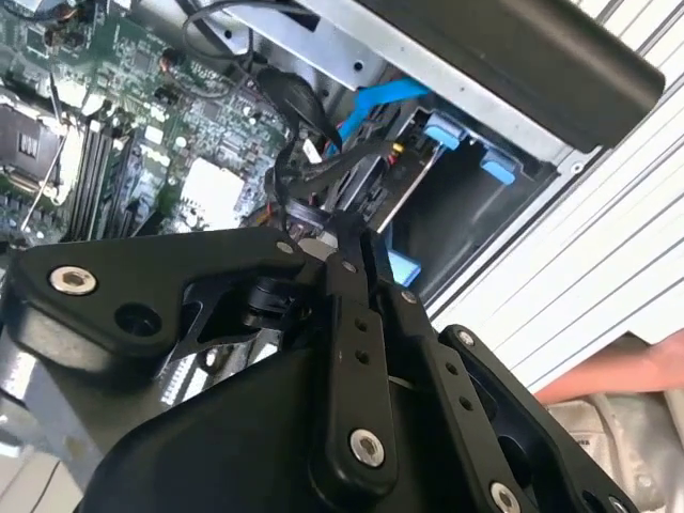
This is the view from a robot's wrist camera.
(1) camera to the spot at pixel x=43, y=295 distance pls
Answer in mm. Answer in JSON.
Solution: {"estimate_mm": 65}
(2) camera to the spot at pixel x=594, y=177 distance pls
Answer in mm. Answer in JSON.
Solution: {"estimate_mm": 346}
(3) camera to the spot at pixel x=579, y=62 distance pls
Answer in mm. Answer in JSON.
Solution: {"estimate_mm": 157}
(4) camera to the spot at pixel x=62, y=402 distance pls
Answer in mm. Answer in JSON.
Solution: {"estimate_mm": 63}
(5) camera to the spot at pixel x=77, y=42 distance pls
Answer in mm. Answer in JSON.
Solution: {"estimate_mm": 310}
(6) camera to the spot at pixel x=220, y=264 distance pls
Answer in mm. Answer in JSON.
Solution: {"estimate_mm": 95}
